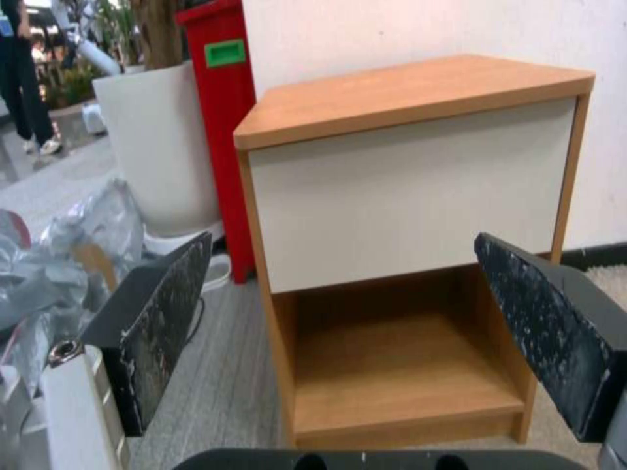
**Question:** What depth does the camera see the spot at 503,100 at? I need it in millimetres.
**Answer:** 324 millimetres or so.

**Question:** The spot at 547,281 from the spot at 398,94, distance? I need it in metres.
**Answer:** Somewhere around 0.331 metres.

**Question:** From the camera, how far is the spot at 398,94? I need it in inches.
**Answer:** About 15.2 inches.

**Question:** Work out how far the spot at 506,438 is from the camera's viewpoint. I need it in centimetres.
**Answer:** It's about 52.4 centimetres away.

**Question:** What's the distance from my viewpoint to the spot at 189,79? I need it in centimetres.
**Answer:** Somewhere near 89.9 centimetres.

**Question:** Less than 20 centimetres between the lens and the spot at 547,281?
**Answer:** yes

